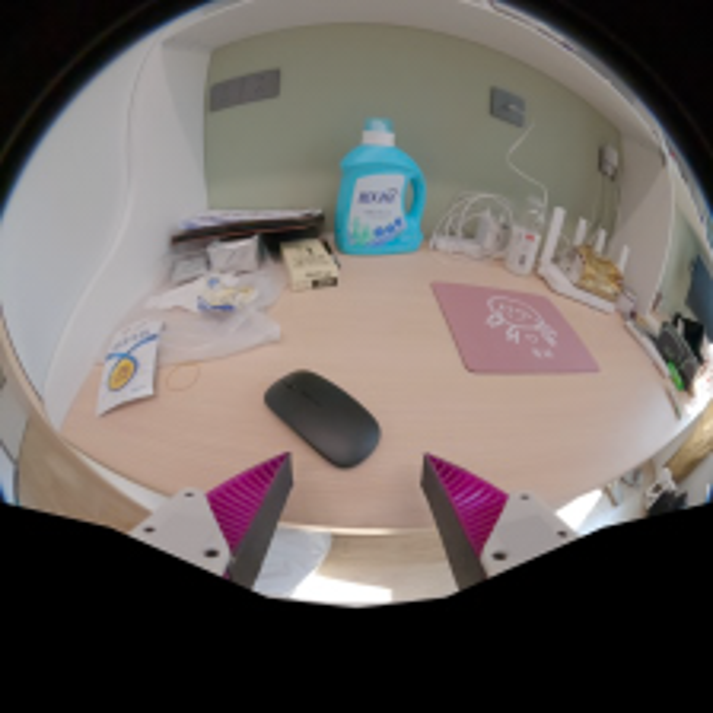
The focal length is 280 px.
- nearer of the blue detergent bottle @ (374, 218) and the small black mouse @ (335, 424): small black mouse
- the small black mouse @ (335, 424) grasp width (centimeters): 5.5
